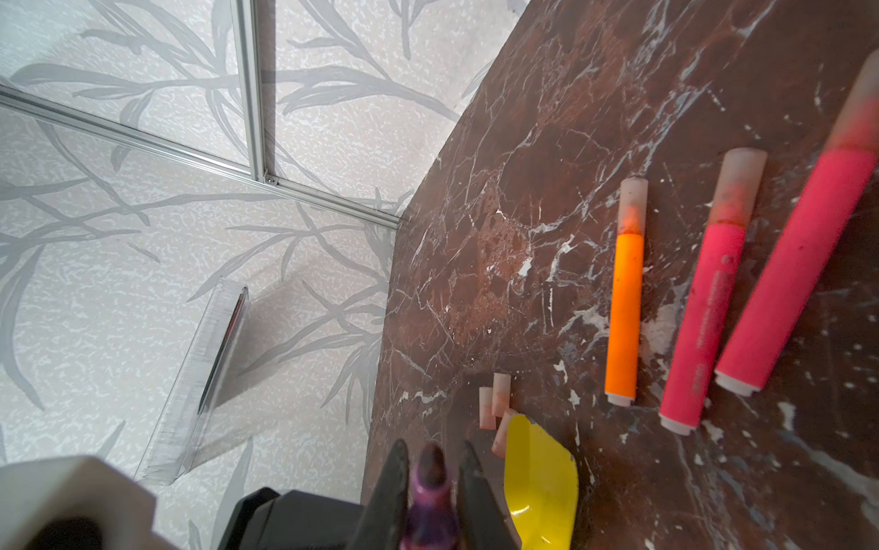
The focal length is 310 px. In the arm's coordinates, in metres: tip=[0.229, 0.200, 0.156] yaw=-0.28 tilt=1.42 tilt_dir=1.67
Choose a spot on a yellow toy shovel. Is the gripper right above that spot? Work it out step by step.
Yellow toy shovel: pixel (536, 486)
Where the gripper would land: (726, 482)
Gap right in the picture ≈ -0.112 m
Gap up in the picture ≈ 0.012 m
Picture right, in the arm's axes = (cos(yaw), sin(yaw)) = (cos(-0.28), sin(-0.28)) = (0.961, -0.276)
Picture up, in the arm's axes = (-sin(yaw), cos(yaw)) = (0.276, 0.961)
Move = gap right × picture right + gap up × picture up = -0.112 × (0.961, -0.276) + 0.012 × (0.276, 0.961) = (-0.104, 0.042) m
New position = tip + move = (0.229, 0.200) + (-0.104, 0.042) = (0.125, 0.242) m
Length of the move = √((-0.104)² + 0.042²) = 0.112 m
Lined up (within 0.02 m)? 0.112 ≥ 0.02, so no
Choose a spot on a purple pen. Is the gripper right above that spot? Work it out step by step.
Purple pen: pixel (431, 496)
Where the gripper would land: (726, 482)
Gap right in the picture ≈ 0.020 m (as if seen from straight overhead; perspective puts the point's pixel left of the landing spot)
Gap up in the picture ≈ -0.012 m
Picture right, in the arm's axes = (cos(yaw), sin(yaw)) = (cos(-0.28), sin(-0.28)) = (0.961, -0.276)
Picture up, in the arm's axes = (-sin(yaw), cos(yaw)) = (0.276, 0.961)
Move = gap right × picture right + gap up × picture up = 0.020 × (0.961, -0.276) + (-0.012) × (0.276, 0.961) = (0.016, -0.017) m
New position = tip + move = (0.229, 0.200) + (0.016, -0.017) = (0.245, 0.183) m
Length of the move = √(0.016² + (-0.017)²) = 0.023 m
Lined up (within 0.02 m)? 0.023 ≥ 0.02, so no
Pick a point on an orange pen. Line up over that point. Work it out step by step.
Orange pen: pixel (628, 294)
Where the gripper would land: (726, 482)
Gap right in the picture ≈ 0.005 m (as if seen from straight overhead; perspective puts the point's pixel left of the landing spot)
Gap up in the picture ≈ 0.091 m
Picture right, in the arm's axes = (cos(yaw), sin(yaw)) = (cos(-0.28), sin(-0.28)) = (0.961, -0.276)
Picture up, in the arm's axes = (-sin(yaw), cos(yaw)) = (0.276, 0.961)
Move = gap right × picture right + gap up × picture up = 0.005 × (0.961, -0.276) + 0.091 × (0.276, 0.961) = (0.030, 0.086) m
New position = tip + move = (0.229, 0.200) + (0.030, 0.086) = (0.259, 0.286) m
Length of the move = √(0.030² + 0.086²) = 0.091 m
Already lined up (within 0.02 m)? 0.091 ≥ 0.02, so no
